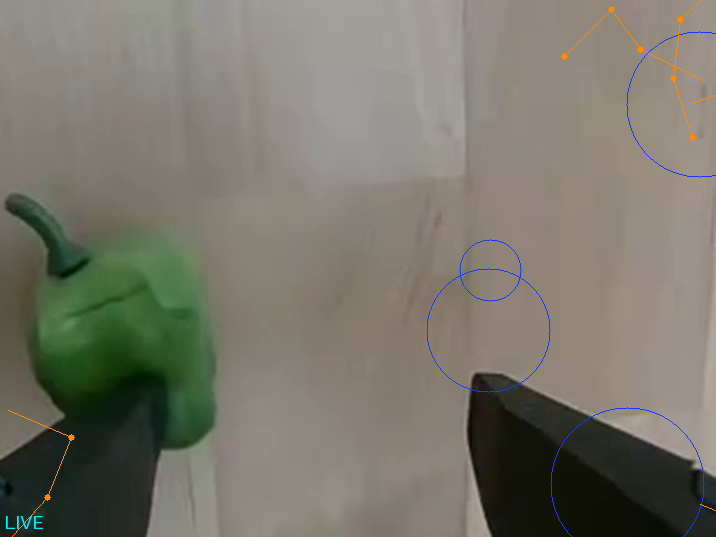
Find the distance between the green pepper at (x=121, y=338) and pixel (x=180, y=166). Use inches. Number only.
1.3
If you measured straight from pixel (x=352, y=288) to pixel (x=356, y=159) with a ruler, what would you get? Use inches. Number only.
0.9
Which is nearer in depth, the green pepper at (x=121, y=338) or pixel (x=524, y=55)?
green pepper at (x=121, y=338)
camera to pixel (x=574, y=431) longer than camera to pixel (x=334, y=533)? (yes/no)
no
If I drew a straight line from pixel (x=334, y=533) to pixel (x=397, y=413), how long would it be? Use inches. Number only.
1.0
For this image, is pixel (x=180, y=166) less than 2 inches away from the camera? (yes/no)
no
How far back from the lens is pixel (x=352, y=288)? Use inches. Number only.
5.0
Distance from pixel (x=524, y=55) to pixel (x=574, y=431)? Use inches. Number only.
2.6
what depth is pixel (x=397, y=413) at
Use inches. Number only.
5.3
